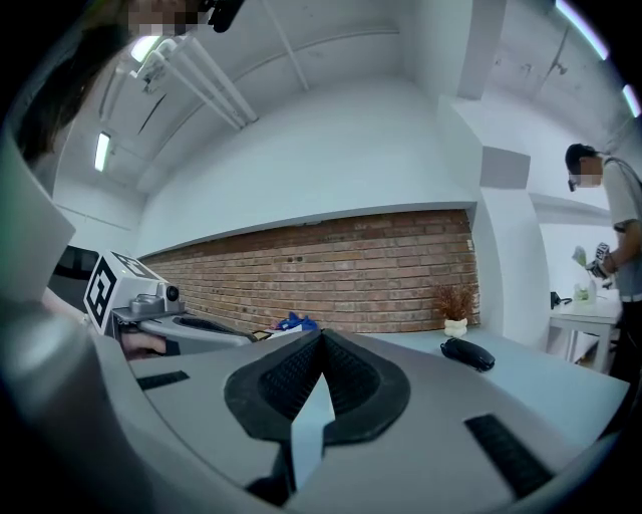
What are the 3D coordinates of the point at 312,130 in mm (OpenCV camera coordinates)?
(-84, -987, 989)

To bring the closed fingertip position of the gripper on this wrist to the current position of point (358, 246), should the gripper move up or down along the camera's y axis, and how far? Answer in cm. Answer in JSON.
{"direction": "up", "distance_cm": 10.7}

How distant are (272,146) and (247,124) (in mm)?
782

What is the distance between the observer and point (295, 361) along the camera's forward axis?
0.237ft

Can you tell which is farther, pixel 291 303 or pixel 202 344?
pixel 291 303

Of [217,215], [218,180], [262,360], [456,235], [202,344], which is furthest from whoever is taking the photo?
[218,180]

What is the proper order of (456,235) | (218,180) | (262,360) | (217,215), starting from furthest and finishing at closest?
1. (218,180)
2. (217,215)
3. (456,235)
4. (262,360)

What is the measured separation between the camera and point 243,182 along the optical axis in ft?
3.59

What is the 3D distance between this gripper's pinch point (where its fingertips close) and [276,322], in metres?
0.97

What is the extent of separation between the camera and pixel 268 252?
41.48 inches

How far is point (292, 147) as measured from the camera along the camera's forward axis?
3.309 feet

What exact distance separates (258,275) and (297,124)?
129.3 centimetres

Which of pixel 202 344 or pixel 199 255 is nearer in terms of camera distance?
pixel 202 344

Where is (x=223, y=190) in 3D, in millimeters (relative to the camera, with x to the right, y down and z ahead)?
(-903, -592, 1163)

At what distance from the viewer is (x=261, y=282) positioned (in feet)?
3.37

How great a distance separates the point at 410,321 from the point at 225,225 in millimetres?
1420

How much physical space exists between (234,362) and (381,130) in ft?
4.16

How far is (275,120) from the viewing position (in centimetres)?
116.8

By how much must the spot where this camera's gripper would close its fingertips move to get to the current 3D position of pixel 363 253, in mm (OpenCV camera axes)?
(242, -66, 755)

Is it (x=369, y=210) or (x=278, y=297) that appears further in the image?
(x=278, y=297)

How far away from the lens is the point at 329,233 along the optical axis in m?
0.94

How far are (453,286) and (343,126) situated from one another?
1.28 meters

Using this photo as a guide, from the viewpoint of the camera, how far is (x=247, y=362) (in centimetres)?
5.7

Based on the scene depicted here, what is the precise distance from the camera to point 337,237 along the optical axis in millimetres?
923

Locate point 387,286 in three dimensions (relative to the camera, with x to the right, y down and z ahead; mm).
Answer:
(355, 170, 789)

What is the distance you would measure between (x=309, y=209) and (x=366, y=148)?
548 millimetres

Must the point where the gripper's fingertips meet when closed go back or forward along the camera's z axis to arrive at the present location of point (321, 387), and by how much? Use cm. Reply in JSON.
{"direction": "forward", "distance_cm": 23.6}
